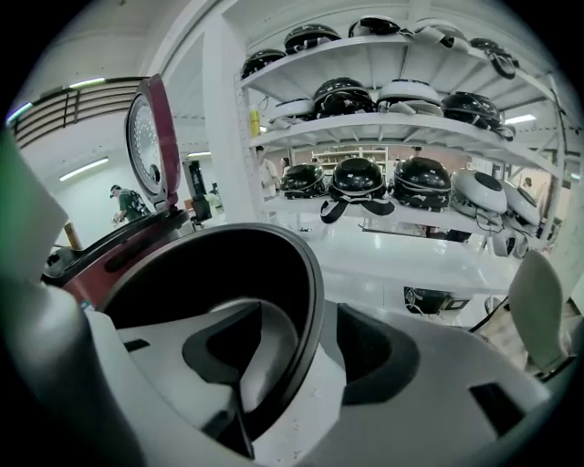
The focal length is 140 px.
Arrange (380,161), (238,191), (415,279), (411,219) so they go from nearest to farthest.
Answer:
(411,219), (415,279), (238,191), (380,161)

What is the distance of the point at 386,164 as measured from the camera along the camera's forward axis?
4.298 meters

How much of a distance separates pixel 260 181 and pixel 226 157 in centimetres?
28.0

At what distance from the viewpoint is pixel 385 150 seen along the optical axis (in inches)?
163.48

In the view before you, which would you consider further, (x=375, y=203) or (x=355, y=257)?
(x=355, y=257)

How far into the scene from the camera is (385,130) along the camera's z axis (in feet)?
2.034

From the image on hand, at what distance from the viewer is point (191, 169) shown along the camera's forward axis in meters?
4.583

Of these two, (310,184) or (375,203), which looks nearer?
(375,203)

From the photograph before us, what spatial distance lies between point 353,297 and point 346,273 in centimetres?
48.9

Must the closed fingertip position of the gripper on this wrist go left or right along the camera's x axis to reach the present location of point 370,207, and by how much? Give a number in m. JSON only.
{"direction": "right", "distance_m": 0.343}

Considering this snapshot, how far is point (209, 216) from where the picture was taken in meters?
3.536

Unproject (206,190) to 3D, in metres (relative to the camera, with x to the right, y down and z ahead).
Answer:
(-3.911, -2.122, 5.302)

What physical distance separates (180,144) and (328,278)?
544.7 cm

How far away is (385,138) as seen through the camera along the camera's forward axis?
0.810 metres

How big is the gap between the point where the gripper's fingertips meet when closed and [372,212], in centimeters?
58.4

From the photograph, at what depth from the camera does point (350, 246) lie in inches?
41.96

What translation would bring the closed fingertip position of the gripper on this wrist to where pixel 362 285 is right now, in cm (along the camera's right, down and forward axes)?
(67.4, 42.1, 114.1)

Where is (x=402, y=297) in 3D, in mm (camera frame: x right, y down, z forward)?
(994, 552, 1025)

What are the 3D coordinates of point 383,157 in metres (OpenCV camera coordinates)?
(3.391, -3.105, 4.314)

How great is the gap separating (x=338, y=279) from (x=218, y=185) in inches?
54.81

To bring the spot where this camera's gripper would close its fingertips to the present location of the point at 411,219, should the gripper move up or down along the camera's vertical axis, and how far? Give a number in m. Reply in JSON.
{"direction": "up", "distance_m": 0.142}

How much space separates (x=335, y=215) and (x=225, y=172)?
77.6 cm

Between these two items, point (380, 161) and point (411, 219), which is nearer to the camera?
point (411, 219)

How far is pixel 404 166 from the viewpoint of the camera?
0.617m

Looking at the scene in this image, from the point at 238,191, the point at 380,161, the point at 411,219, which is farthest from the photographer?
the point at 380,161

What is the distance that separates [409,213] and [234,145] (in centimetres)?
108.5

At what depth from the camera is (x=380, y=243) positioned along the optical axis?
1.027 metres
